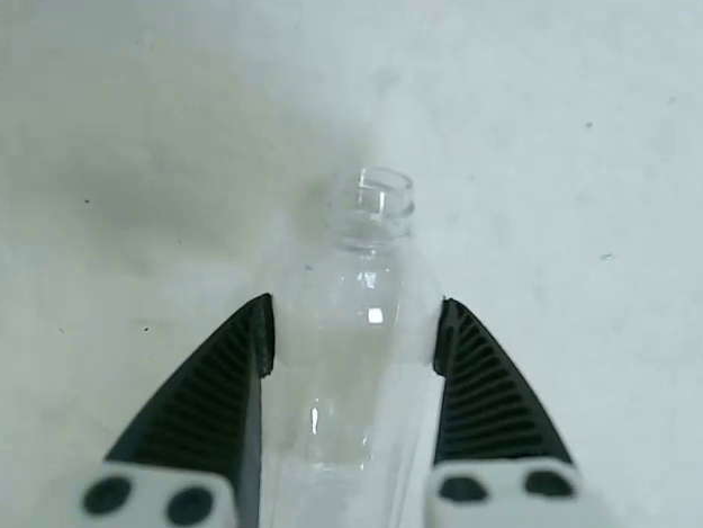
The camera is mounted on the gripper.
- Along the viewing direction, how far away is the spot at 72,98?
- 12.7 centimetres.
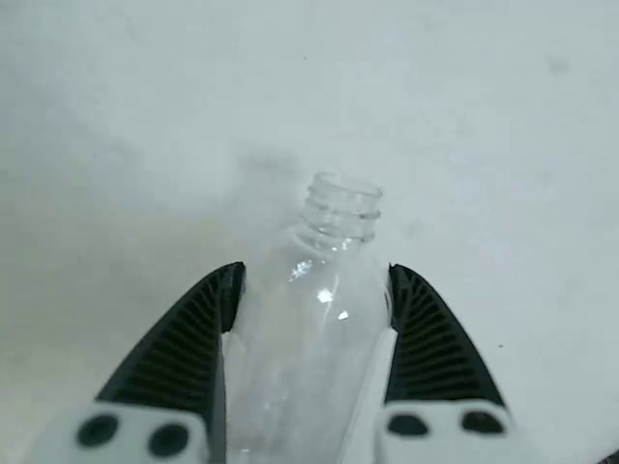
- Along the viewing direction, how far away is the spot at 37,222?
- 13.3 centimetres.
